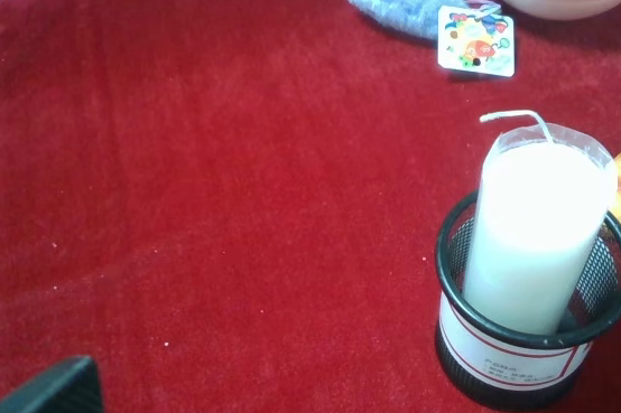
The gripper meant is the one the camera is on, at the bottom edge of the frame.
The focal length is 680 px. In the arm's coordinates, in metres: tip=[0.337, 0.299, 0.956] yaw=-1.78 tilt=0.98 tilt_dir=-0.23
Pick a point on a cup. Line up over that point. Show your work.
Cup: at (517, 353)
Where the gripper would land: below the image
Gap right in the image ≈ 0.072 m
Gap up in the image ≈ 0.078 m
Image right, in the arm's axes = (cos(yaw), sin(yaw)) = (cos(-1.78), sin(-1.78)) = (-0.208, -0.978)
Image up, in the arm's axes = (-sin(yaw), cos(yaw)) = (0.978, -0.208)
Move = gap right · image right + gap up · image up = 0.072 · (-0.208, -0.978) + 0.078 · (0.978, -0.208) = (0.061, -0.087) m
New position = tip + move = (0.337, 0.299) + (0.061, -0.087) = (0.398, 0.212) m
Distance to move = √(0.061² + (-0.087)²) = 0.106 m
Lined up before moving (within 0.02 m)? 0.106 ≥ 0.02, so no
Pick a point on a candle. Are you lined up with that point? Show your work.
Candle: at (540, 235)
Where the gripper would land: below the image
Gap right in the image ≈ 0.069 m
Gap up in the image ≈ 0.098 m
Image right, in the arm's axes = (cos(yaw), sin(yaw)) = (cos(-1.78), sin(-1.78)) = (-0.208, -0.978)
Image up, in the arm's axes = (-sin(yaw), cos(yaw)) = (0.978, -0.208)
Move = gap right · image right + gap up · image up = 0.069 · (-0.208, -0.978) + 0.098 · (0.978, -0.208) = (0.081, -0.088) m
New position = tip + move = (0.337, 0.299) + (0.081, -0.088) = (0.418, 0.211) m
Distance to move = √(0.081² + (-0.088)²) = 0.120 m
Lined up (within 0.02 m)? 0.120 ≥ 0.02, so no
